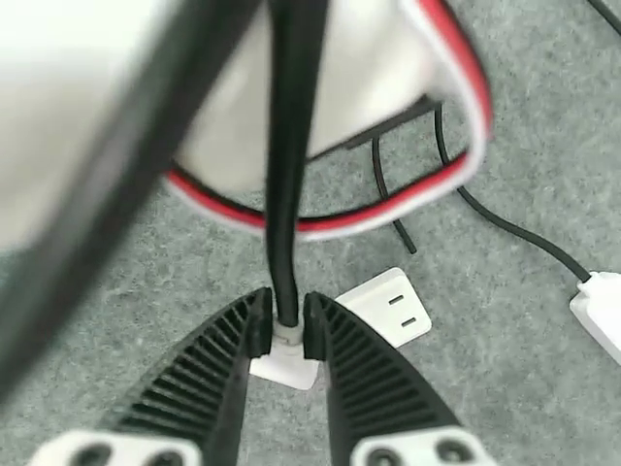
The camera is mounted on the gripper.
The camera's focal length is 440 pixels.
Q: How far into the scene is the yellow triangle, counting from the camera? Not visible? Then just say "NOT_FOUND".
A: NOT_FOUND
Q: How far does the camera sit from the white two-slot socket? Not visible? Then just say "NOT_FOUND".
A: 0.218 meters.
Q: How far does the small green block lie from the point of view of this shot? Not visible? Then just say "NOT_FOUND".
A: NOT_FOUND
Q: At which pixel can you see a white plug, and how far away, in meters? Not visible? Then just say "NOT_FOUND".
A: (280, 369), 0.132 meters
